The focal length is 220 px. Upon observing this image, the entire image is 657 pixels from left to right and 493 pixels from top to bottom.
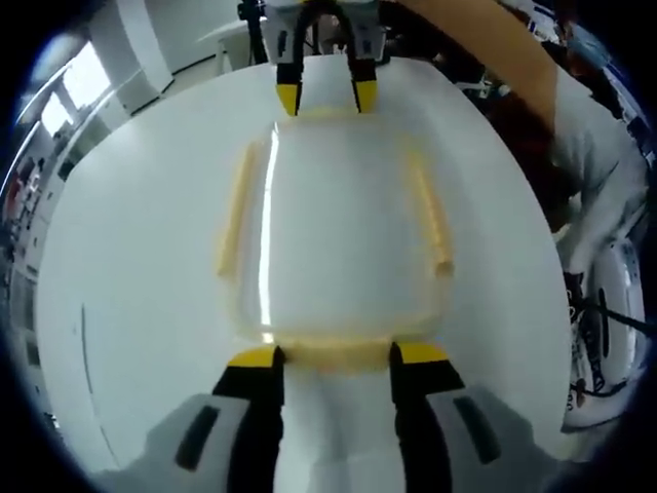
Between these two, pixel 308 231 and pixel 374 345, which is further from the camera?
pixel 308 231

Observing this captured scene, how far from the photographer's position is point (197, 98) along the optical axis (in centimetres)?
25.2

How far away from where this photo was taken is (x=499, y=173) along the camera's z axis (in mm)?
172

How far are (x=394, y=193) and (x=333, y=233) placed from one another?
5.8 cm

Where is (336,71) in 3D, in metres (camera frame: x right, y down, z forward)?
(0.003, -0.266, 0.252)

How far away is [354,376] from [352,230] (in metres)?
0.095

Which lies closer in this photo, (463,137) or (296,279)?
(296,279)

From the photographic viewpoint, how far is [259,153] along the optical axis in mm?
180

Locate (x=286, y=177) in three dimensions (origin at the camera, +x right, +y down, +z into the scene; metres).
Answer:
(-0.038, -0.055, 0.167)

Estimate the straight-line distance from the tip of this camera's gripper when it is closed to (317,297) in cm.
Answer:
2.1

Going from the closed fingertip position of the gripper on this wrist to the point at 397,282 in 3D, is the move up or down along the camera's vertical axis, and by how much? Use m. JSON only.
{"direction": "up", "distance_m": 0.027}

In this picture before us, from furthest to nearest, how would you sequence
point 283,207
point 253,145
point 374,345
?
1. point 253,145
2. point 283,207
3. point 374,345

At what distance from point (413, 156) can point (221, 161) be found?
0.595 feet

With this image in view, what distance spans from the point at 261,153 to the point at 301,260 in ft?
0.369

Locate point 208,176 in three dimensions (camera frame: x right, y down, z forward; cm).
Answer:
(-11.9, -6.6, 17.4)

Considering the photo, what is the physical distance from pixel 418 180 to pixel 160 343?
0.818 ft

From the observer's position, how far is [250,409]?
5.1 centimetres

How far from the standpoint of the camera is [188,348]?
117mm

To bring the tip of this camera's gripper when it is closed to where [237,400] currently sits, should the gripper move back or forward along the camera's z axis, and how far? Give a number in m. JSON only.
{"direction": "back", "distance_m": 0.070}

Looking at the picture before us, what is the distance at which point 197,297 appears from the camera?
131 millimetres

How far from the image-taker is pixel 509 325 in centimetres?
11.7

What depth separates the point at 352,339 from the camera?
0.385 feet

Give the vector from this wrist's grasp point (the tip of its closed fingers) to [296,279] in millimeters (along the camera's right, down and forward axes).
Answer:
(-21, -29, 11)

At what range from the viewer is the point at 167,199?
167 millimetres

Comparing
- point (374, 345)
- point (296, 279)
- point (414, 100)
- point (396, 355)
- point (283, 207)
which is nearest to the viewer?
point (396, 355)

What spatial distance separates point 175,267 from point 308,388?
136 mm
